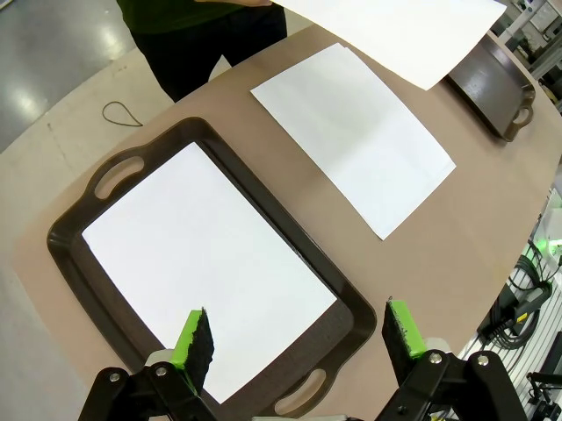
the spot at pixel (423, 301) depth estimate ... 0.437 meters.
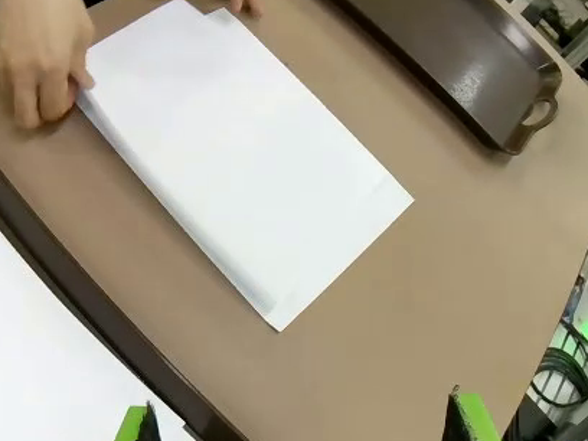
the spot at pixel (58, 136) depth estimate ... 0.412 meters.
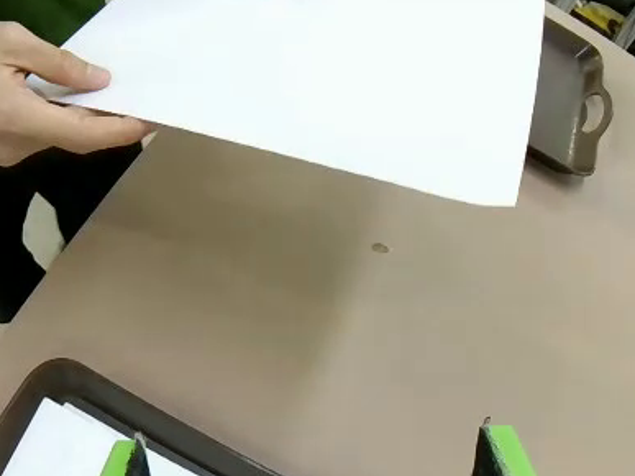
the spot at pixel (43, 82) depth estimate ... 0.336 meters.
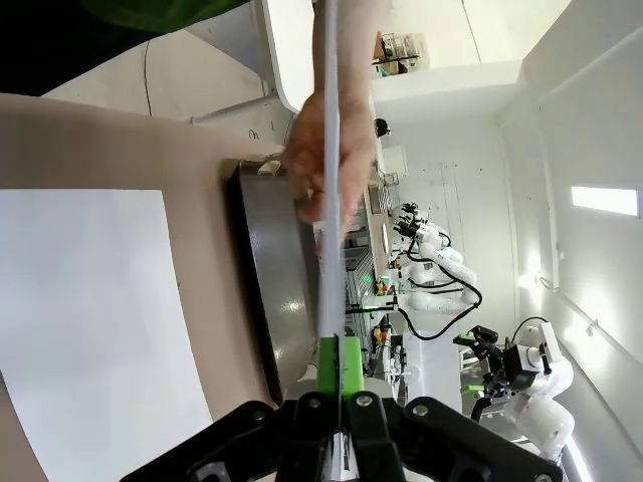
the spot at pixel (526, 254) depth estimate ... 4.227 meters.
